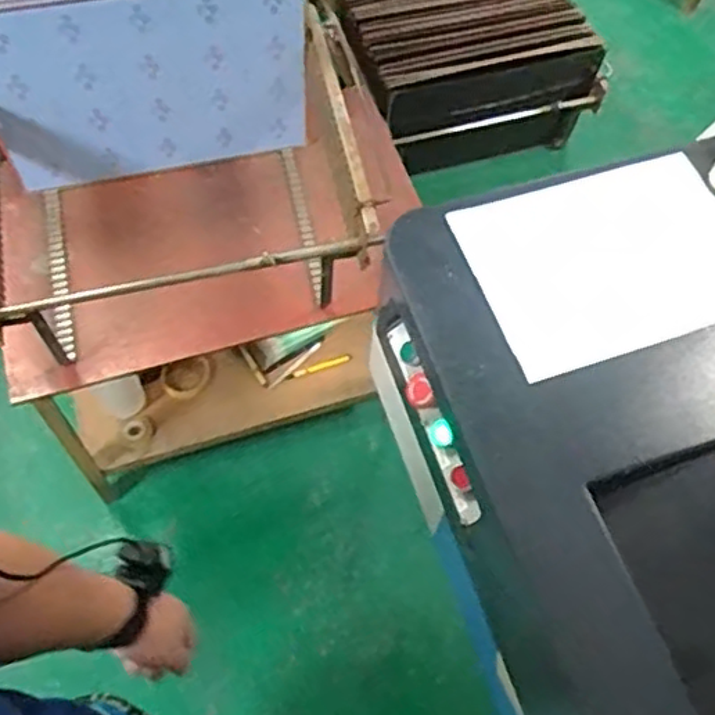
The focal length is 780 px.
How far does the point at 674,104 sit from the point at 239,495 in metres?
1.475

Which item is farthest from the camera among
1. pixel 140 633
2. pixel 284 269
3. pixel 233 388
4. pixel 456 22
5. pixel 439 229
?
pixel 456 22

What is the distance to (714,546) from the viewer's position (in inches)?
27.43

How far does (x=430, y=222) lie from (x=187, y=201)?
1.710ft

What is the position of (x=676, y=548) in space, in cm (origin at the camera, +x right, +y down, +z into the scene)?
(28.2, 16.8, 70.4)

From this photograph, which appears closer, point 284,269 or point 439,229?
point 439,229

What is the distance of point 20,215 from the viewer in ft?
3.981

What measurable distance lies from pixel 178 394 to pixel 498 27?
109.0cm

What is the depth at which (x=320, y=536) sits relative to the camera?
152.9cm

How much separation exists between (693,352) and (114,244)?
85.5 centimetres

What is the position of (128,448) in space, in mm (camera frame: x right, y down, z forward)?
(-412, 162, 1403)

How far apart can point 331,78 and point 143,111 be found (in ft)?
0.935

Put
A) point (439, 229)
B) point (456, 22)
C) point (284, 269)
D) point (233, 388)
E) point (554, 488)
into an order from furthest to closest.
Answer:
point (456, 22) > point (233, 388) > point (284, 269) > point (439, 229) > point (554, 488)

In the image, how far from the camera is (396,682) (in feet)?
4.568

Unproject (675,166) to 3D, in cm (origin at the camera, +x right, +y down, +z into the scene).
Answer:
(35.6, -21.4, 87.0)

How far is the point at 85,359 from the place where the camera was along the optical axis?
1.066m

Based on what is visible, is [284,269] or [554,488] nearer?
[554,488]

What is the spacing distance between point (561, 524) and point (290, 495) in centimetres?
93.0

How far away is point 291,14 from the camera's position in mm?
1025

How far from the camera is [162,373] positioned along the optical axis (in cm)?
144.7

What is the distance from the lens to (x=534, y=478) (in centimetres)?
72.7

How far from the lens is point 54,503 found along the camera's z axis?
67.22 inches
